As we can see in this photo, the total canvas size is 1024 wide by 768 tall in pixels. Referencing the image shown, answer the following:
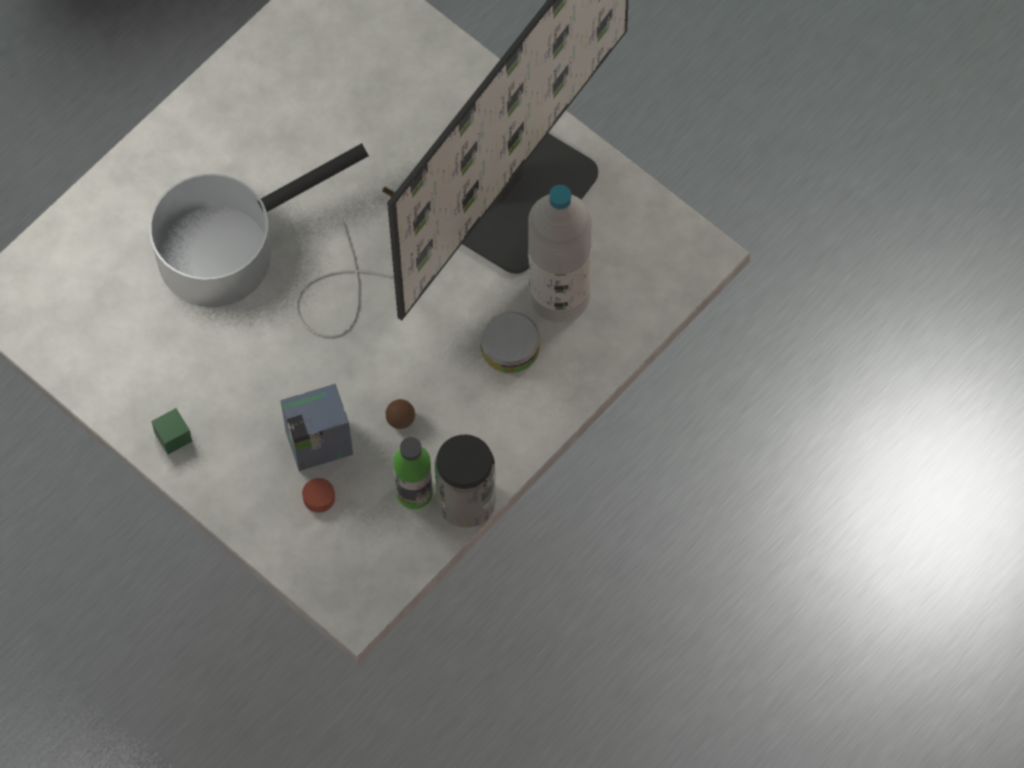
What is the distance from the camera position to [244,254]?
16.770 feet

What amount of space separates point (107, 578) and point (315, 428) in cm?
113.4

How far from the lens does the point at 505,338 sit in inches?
197.51

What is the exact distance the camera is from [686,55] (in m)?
6.313

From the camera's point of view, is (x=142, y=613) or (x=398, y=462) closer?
(x=398, y=462)

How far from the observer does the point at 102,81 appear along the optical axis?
630.2 centimetres

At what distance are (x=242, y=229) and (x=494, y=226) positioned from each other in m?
0.367

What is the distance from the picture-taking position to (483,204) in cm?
502.3

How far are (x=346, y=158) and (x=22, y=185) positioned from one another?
132.8cm

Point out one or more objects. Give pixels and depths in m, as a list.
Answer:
- cylinder (318, 495): 4.934 m
- ball (400, 414): 4.962 m

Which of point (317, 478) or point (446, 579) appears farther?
point (446, 579)

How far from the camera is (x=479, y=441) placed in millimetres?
4825

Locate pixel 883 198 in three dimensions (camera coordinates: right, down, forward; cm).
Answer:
(65.3, -32.6, 618.8)

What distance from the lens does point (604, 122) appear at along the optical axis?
625.7 centimetres

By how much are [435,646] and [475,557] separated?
172 millimetres

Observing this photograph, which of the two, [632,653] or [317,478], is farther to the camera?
[632,653]

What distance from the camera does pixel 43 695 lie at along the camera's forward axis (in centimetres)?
581.7

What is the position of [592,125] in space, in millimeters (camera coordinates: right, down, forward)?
(143, -459, 6255)
